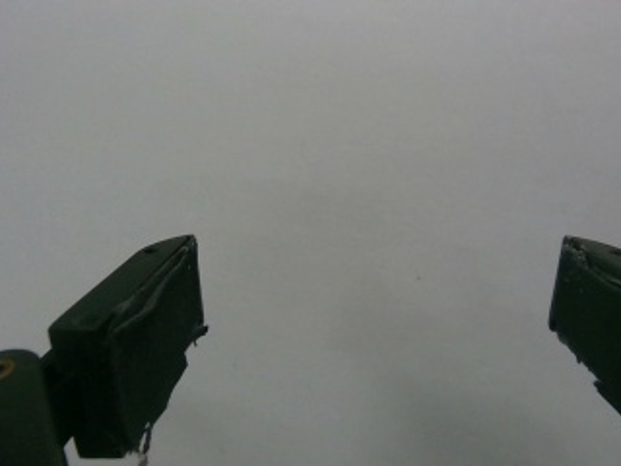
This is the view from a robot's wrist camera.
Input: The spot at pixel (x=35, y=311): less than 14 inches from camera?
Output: yes
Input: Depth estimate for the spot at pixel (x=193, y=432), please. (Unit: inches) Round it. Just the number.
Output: 6
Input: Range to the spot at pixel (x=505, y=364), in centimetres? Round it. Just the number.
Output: 15
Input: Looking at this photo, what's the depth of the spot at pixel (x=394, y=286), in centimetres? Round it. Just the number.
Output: 17
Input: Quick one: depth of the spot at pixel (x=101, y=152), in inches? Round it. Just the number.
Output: 9
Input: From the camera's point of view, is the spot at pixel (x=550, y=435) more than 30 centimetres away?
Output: no
